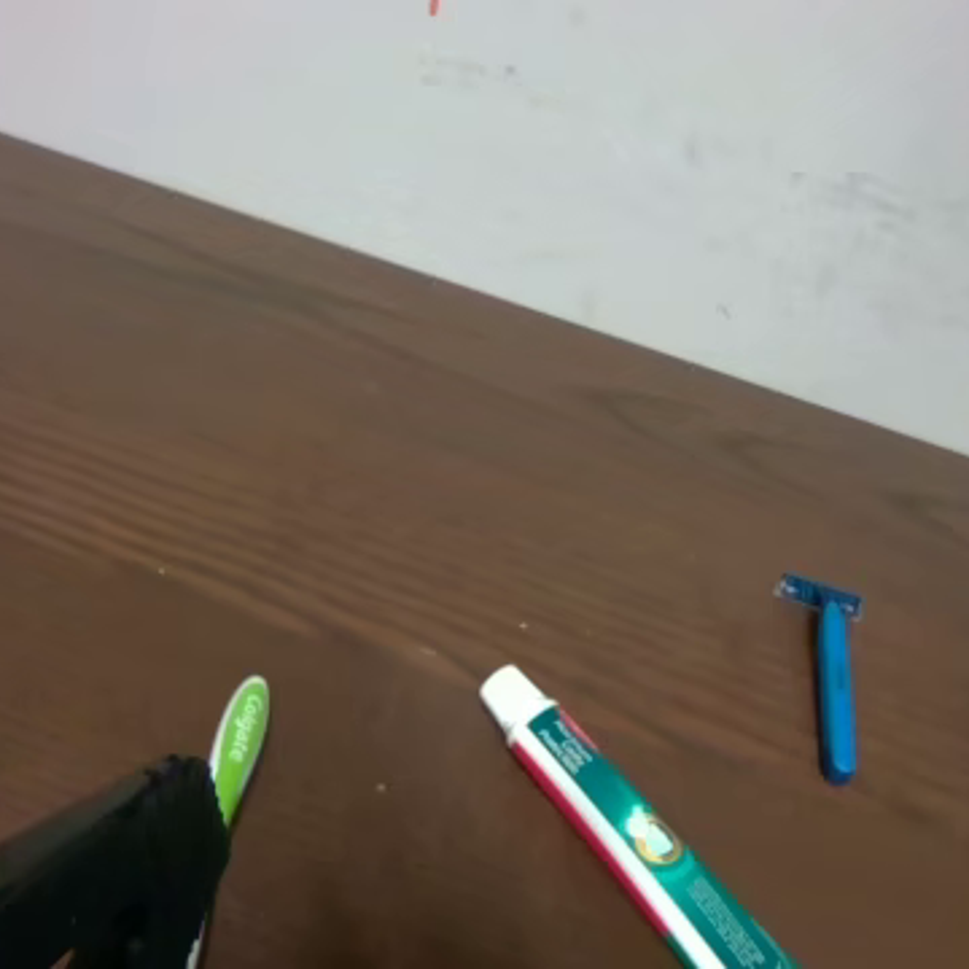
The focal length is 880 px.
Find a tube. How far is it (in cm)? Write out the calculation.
Location: (690, 905)
Edge pixels: (601, 857), (653, 810)
Size in the image = sqrt((653 - 601)^2 + (857 - 810)^2) = 70 px
Actual size ≈ 2.1 cm
Distance from the camera = focal length * actual size / size in the image = 880 * 2.1 / 70 = 26.4 cm
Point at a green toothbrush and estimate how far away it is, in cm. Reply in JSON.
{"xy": [240, 736], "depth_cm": 26.2}
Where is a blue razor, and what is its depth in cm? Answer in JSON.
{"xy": [838, 604], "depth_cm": 40.6}
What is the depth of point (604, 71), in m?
0.525
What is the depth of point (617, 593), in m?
0.385
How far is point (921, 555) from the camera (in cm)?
49.0
